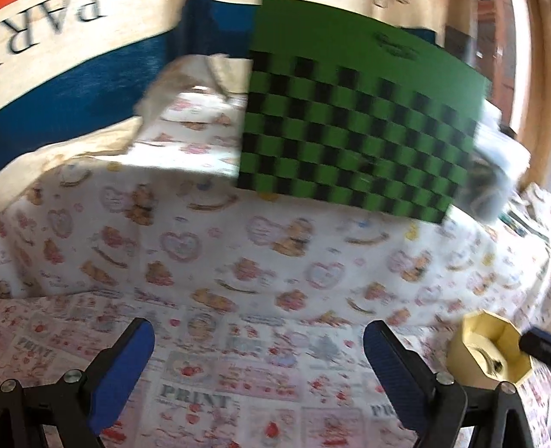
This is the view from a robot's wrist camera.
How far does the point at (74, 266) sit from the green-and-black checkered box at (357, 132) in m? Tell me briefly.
About 0.297 m.
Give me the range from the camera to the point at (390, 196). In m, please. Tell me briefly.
About 0.179 m from the camera.
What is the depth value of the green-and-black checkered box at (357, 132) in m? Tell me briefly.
0.157 m from the camera.
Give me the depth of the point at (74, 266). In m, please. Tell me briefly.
0.224 m.
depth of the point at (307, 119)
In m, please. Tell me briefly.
It's about 0.153 m away.
